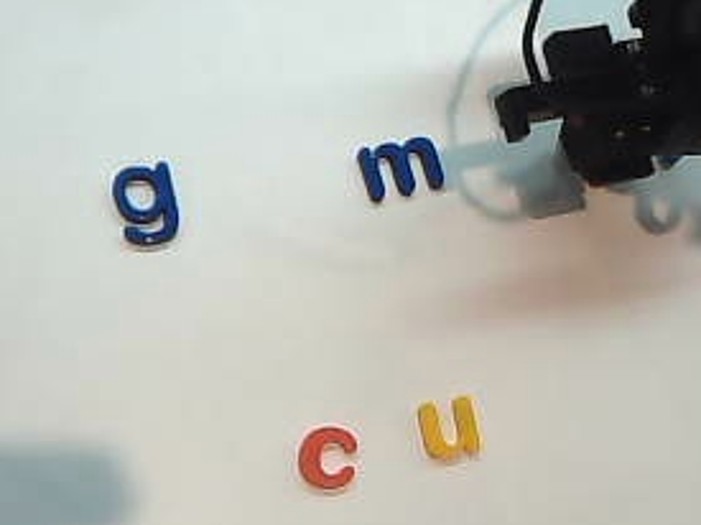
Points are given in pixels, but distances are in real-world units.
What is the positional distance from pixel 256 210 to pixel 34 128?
9.0 cm

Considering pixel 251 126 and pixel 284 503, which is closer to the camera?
pixel 284 503

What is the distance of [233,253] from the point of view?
0.47m

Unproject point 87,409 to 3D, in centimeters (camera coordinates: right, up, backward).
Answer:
(-9.7, -5.5, -44.3)

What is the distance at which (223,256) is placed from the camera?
468 mm

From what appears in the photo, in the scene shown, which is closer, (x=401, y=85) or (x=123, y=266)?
(x=123, y=266)

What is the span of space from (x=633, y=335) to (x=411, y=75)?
14.9 centimetres

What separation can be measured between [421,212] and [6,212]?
163 mm

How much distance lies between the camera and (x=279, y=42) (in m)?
0.50

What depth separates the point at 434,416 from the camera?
463mm

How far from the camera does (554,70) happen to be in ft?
1.35

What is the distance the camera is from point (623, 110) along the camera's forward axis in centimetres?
40.9

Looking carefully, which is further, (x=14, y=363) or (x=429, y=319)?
(x=429, y=319)

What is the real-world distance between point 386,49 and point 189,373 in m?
0.17

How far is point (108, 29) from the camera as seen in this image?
19.18 inches

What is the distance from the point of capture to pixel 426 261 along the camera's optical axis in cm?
48.2

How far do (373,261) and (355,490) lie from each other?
9.4 centimetres

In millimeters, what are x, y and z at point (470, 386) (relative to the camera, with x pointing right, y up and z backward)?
(49, -51, -470)

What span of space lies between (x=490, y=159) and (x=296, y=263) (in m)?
0.10

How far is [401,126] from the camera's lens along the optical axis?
0.50m

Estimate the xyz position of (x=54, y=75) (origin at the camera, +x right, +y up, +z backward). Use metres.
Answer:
(-0.117, 0.074, -0.477)
